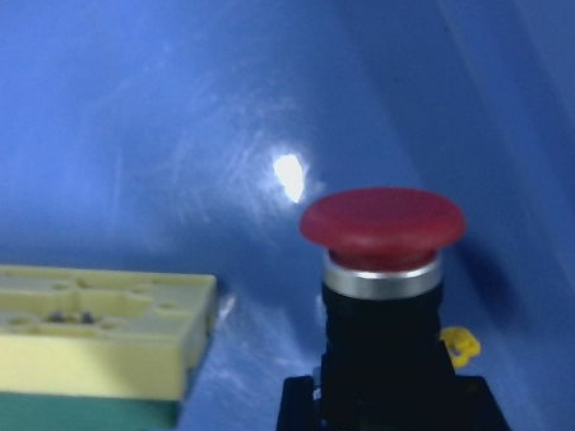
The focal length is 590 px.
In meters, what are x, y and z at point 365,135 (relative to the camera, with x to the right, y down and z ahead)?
(0.022, -0.023, 0.169)

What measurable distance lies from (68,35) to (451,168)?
0.115m

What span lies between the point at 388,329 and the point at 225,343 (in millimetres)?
70

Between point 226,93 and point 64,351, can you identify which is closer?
point 64,351

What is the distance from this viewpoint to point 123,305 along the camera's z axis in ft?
0.546

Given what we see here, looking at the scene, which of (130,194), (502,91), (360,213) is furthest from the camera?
(130,194)

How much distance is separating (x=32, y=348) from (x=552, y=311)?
0.143 metres

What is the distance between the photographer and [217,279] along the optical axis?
0.183m

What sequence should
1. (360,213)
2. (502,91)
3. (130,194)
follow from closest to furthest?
1. (360,213)
2. (502,91)
3. (130,194)

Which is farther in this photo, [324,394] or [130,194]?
[130,194]

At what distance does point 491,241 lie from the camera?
0.172 meters

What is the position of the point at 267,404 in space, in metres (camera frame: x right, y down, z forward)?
(-0.006, 0.060, 0.191)

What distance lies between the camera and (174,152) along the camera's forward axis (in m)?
0.175

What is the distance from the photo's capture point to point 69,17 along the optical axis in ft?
0.553

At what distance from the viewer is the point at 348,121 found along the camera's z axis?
0.169 m

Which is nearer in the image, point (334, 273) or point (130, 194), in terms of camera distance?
point (334, 273)

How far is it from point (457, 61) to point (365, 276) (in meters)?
0.071

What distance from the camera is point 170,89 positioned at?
17.1 cm

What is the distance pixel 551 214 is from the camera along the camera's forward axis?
0.166 m

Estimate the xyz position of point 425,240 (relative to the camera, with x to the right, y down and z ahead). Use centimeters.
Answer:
(2.9, 0.5, 12.5)

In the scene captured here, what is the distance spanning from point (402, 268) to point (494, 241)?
57 millimetres

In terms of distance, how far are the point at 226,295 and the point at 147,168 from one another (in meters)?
0.045

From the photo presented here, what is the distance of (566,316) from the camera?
175 millimetres
